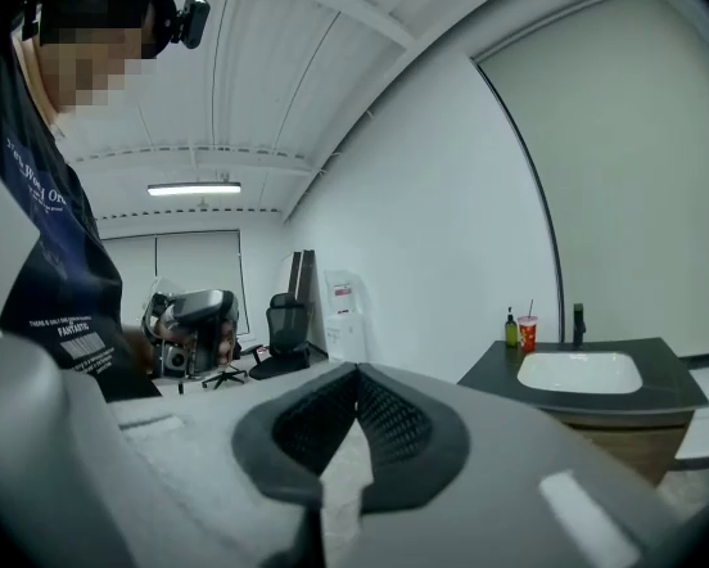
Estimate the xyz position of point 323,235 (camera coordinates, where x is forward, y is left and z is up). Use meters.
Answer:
(2.377, 0.398, 0.602)

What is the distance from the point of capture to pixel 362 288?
1840mm

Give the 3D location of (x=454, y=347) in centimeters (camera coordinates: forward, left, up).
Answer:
(111.5, -61.5, -40.5)

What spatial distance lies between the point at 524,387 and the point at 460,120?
1.302 meters

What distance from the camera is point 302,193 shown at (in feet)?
8.616

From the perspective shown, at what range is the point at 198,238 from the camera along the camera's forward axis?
2.924m

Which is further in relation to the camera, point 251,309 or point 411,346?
point 251,309

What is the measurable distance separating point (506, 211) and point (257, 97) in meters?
1.986

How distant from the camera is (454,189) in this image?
950 mm

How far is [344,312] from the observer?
1.819m

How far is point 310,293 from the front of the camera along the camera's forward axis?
2.697 m

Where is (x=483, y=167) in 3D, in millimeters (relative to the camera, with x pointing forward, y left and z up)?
(783, -666, 589)

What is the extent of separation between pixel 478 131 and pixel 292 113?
1.595m

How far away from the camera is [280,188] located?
2702mm

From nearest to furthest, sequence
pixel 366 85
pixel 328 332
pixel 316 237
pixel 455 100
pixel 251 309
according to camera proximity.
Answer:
pixel 455 100 < pixel 366 85 < pixel 328 332 < pixel 316 237 < pixel 251 309

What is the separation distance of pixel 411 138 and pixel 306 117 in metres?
1.104

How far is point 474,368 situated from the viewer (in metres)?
0.661

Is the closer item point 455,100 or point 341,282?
point 455,100

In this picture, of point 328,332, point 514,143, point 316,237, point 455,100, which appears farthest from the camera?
point 316,237

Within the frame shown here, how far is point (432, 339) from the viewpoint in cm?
125.0

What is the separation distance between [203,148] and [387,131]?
1.897m

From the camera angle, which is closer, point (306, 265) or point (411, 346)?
point (411, 346)

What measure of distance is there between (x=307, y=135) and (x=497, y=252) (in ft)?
6.794
